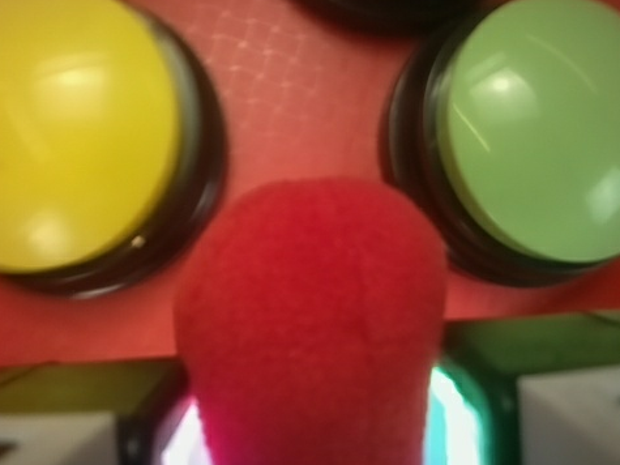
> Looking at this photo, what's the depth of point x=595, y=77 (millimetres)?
Approx. 110 mm
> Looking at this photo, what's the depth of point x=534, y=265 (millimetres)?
Approx. 119 mm
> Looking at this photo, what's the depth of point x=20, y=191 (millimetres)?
Approx. 95 mm
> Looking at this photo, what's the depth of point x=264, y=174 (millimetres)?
Approx. 135 mm
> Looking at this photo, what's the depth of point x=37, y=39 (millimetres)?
Approx. 96 mm
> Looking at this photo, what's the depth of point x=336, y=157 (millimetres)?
Approx. 137 mm
